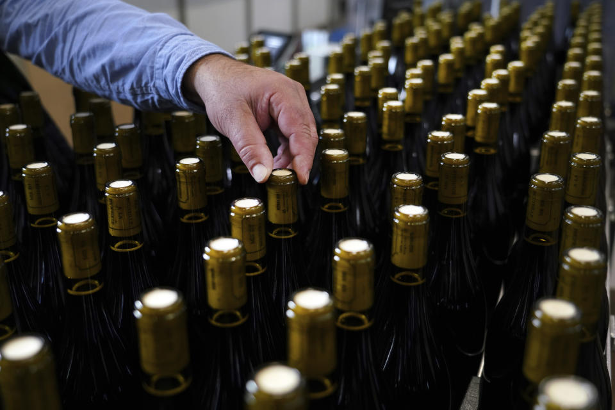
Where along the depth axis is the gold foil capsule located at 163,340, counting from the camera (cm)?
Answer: The camera is 44.0 cm from the gold foil capsule located at 163,340.
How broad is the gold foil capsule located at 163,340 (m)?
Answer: I'd estimate 0.025 m.
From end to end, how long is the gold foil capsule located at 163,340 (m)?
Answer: 0.055 m end to end.
